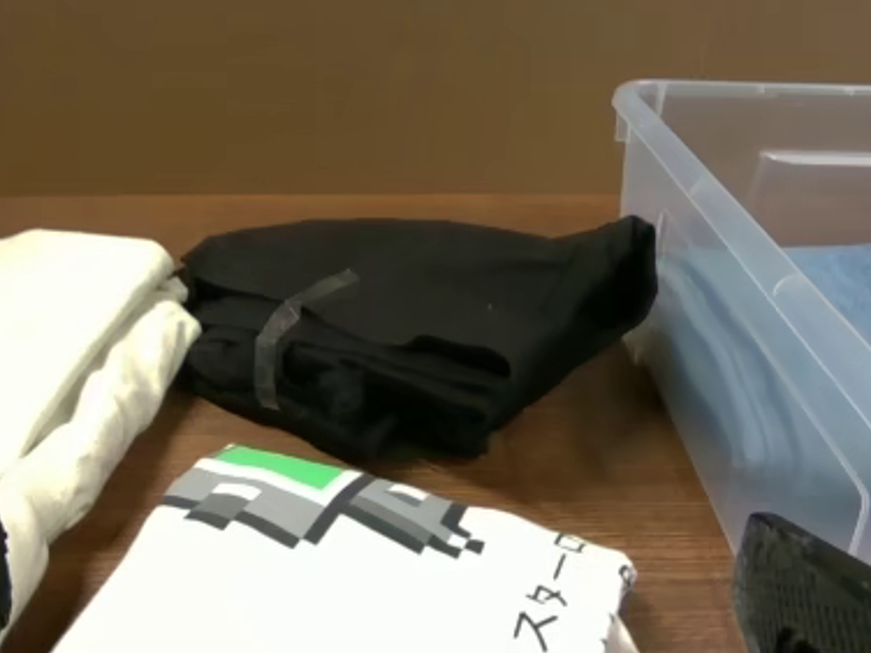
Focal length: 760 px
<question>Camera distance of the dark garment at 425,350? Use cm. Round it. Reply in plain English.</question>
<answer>34 cm or so.</answer>
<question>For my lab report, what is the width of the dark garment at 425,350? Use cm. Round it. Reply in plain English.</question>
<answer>Maybe 21 cm.</answer>
